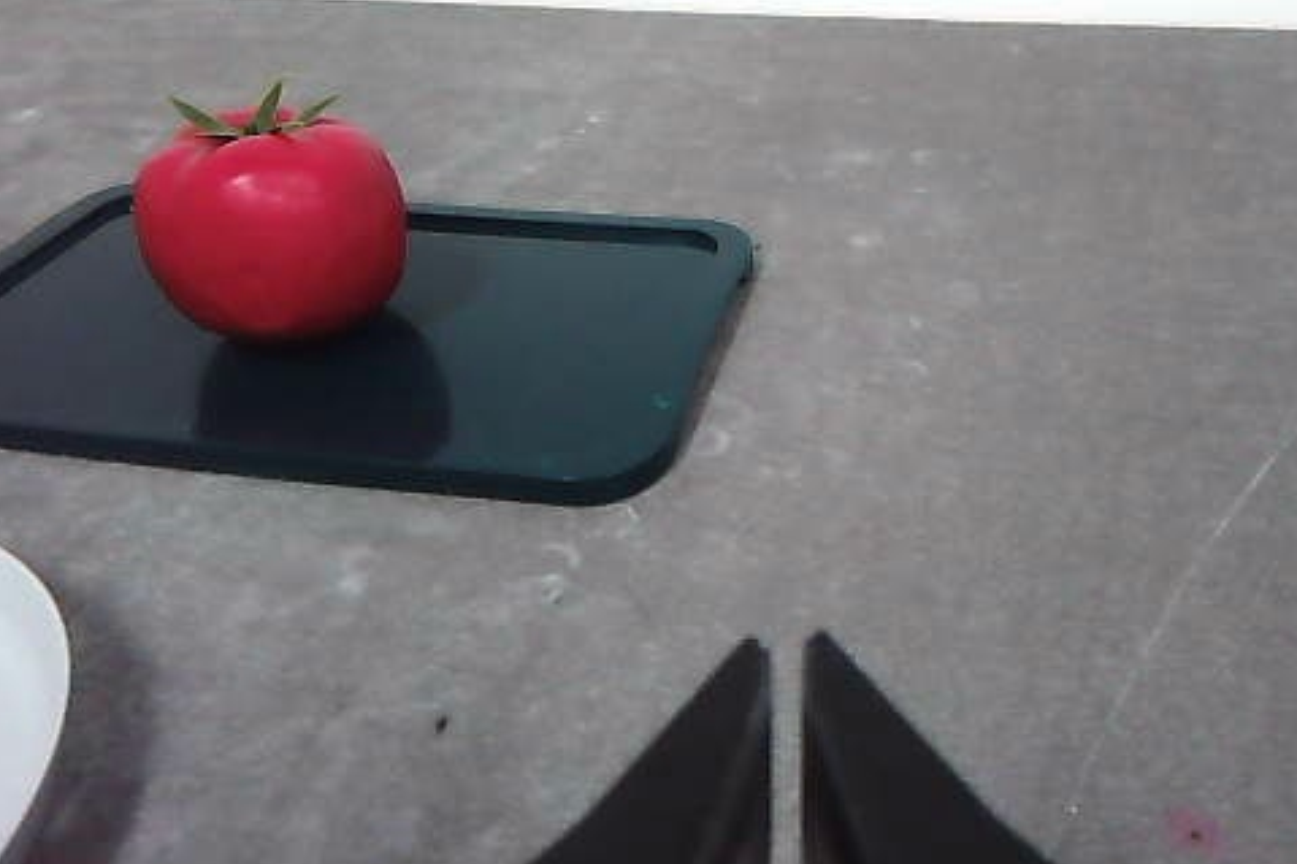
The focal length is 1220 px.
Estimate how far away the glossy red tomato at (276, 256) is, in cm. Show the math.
True size: about 7.3 cm
Endpoints: (252, 110), (290, 340)
Size in pixels = sqrt((290 - 252)^2 + (340 - 110)^2) = 233 px
Depth = focal length * true size / size in pixels = 1220 * 7.3 / 233 = 38.2 cm
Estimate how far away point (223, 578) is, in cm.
30.9
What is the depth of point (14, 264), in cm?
43.7
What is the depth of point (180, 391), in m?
0.37
